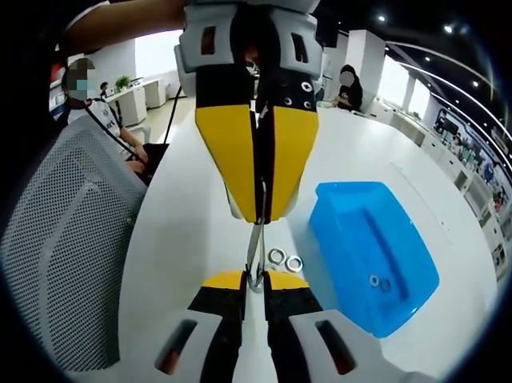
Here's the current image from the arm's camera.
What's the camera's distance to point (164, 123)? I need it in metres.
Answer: 2.277
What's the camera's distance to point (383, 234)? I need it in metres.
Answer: 0.184
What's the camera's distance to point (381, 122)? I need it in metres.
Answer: 2.277
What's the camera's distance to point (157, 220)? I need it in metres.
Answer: 0.185
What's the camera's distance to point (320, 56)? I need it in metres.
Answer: 0.063
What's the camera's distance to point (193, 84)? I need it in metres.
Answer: 0.058
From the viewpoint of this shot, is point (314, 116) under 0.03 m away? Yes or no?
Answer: no
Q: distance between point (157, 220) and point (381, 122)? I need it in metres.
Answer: 3.465
